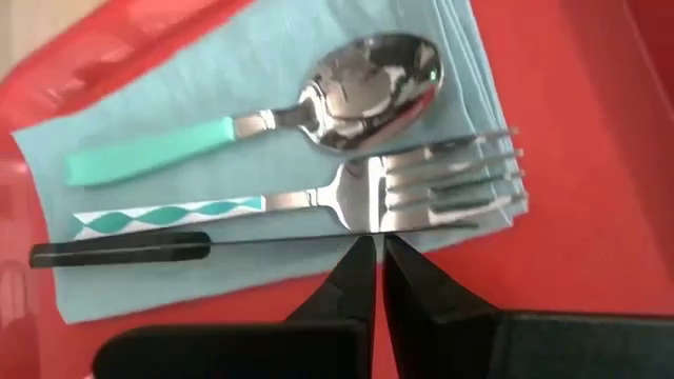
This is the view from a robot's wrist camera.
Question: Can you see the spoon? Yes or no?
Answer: Yes

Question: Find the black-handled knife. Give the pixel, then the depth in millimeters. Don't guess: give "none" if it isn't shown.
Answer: [158, 248], 148 mm

